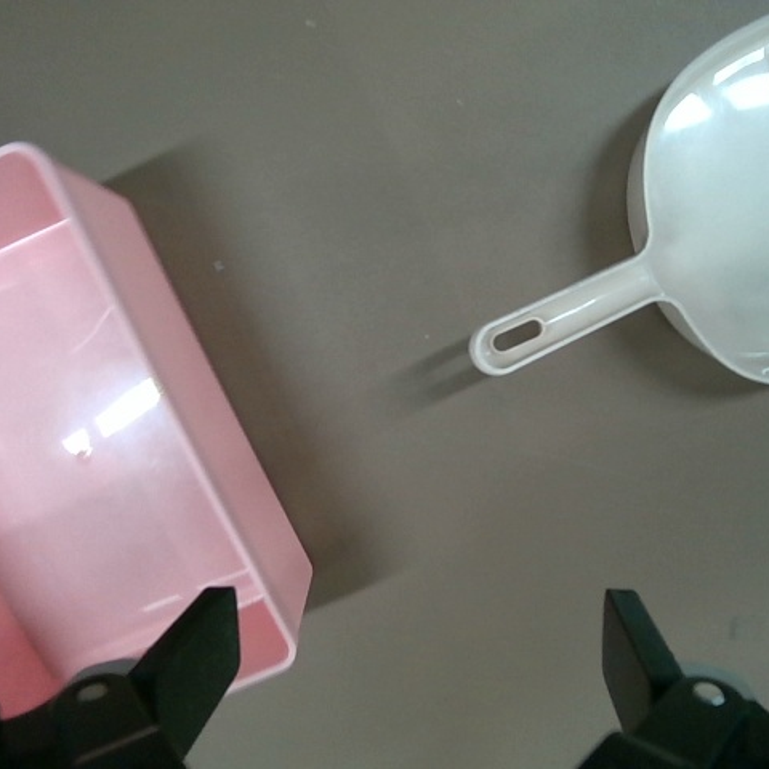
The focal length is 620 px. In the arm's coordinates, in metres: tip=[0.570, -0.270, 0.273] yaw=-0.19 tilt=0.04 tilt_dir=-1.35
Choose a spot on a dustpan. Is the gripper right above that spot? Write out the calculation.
Dustpan: pixel (760, 239)
Going straight down, the gripper lands at: (439, 429)
Offset right in the image ≈ 0.225 m
Offset up in the image ≈ 0.128 m
Image right, in the arm's axes = (cos(yaw), sin(yaw)) = (cos(-0.19), sin(-0.19)) = (0.982, -0.189)
Image up, in the arm's axes = (-sin(yaw), cos(yaw)) = (0.189, 0.982)
Move = offset right * image right + offset up * image up = 0.225 * (0.982, -0.189) + 0.128 * (0.189, 0.982) = (0.245, 0.083) m
Target = tip + move = (0.570, -0.270) + (0.245, 0.083) = (0.815, -0.187) m
Distance to move = sqrt(0.245^2 + 0.083^2) = 0.259 m
Lined up (within 0.02 m)? 0.259 >= 0.02, so no
